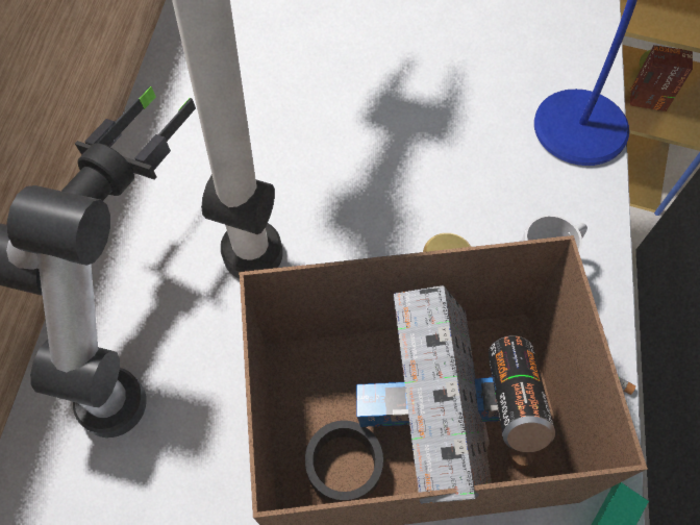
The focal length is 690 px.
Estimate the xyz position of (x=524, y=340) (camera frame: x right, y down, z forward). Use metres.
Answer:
(0.203, 0.090, 0.800)

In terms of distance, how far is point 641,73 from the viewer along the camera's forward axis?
1.850 metres

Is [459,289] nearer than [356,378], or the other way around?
[459,289]

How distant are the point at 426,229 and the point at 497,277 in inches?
8.40

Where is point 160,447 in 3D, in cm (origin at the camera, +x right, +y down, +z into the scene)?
(-24.7, 24.1, 89.0)

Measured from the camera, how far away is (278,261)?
997 millimetres

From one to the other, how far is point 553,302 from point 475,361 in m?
0.144

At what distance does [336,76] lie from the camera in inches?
46.46

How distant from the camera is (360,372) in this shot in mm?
934

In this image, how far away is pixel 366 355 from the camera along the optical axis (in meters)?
0.945

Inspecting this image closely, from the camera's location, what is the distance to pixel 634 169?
2180 millimetres

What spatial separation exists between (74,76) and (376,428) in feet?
2.123

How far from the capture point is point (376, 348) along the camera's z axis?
950mm

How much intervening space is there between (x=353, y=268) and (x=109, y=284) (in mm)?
419

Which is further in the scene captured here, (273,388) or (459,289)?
(273,388)

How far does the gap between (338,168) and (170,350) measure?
1.262ft

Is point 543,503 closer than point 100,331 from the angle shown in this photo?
Yes

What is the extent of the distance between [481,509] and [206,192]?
0.507 m

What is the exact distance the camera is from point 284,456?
882 millimetres

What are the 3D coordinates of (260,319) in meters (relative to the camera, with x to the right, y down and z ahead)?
(-0.114, 0.073, 0.873)

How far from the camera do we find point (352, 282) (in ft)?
2.661
